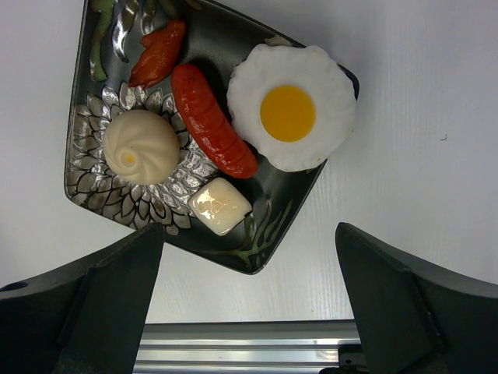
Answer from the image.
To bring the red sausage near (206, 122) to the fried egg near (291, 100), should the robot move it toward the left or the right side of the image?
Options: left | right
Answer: right
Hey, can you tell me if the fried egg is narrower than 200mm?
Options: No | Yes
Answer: Yes
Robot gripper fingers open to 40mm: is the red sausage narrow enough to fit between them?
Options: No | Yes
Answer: Yes
